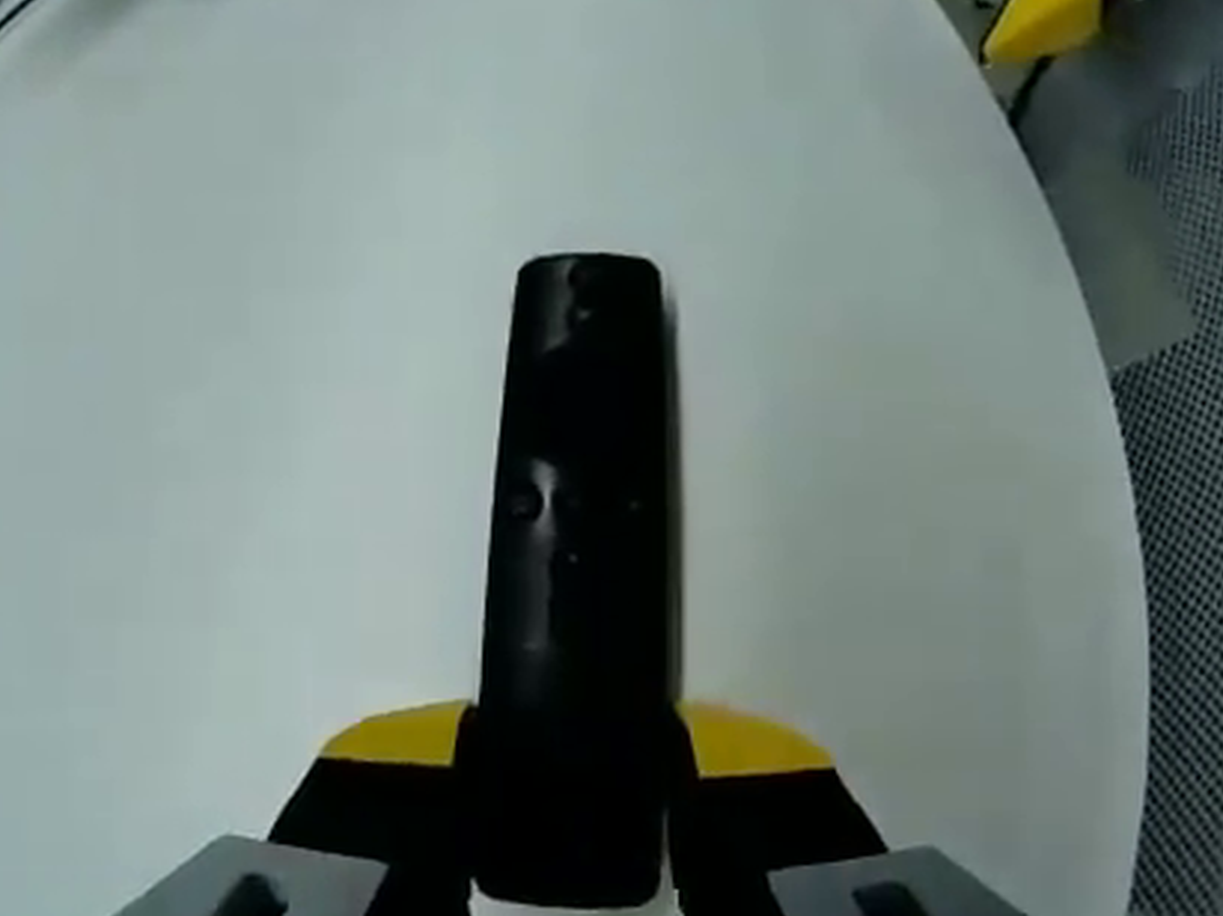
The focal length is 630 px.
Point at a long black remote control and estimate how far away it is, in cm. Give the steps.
Position in the image: (578, 551)
Opposite edges: (489, 570), (679, 591)
Size in the image = sqrt((679 - 489)^2 + (591 - 570)^2) = 191 px
Real size ≈ 3.7 cm
Depth = focal length * real size / size in the image = 630 * 3.7 / 191 = 12.2 cm
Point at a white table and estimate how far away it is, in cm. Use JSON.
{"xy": [191, 316], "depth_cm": 17.5}
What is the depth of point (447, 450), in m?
0.152
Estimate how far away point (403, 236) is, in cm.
18.4
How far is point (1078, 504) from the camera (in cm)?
13.7
